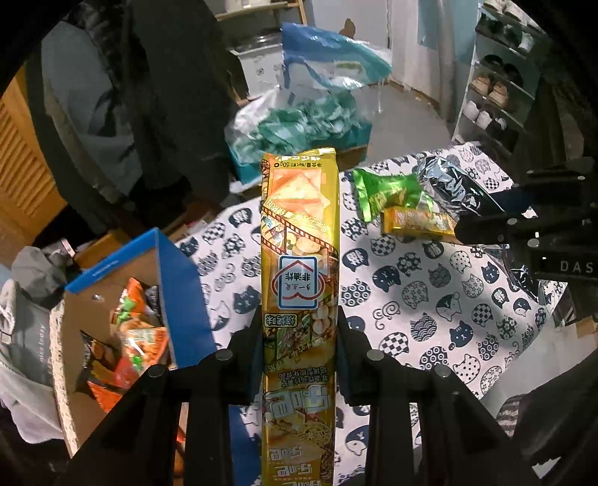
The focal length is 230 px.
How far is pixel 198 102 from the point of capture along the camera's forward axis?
325 mm

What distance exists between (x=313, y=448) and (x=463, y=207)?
16.5 cm

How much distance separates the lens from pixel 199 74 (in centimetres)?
29.3

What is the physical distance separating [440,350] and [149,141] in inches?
27.27

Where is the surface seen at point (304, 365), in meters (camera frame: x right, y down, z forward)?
(0.003, 0.049, 0.091)

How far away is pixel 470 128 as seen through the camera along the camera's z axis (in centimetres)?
82.1

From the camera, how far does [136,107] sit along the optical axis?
0.34m

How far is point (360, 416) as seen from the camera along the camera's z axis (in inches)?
7.97

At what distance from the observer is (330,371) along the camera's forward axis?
0.301ft

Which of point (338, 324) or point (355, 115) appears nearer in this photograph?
point (338, 324)

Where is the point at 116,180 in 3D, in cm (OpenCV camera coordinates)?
(-44.5, -17.6, 41.4)

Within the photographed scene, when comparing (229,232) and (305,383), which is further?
(229,232)

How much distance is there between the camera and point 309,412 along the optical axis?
86mm

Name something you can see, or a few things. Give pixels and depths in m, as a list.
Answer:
- yellow packet [299,239]: 0.104 m

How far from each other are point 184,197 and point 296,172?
745 millimetres

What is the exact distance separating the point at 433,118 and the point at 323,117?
1.23 m

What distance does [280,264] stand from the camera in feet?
0.33
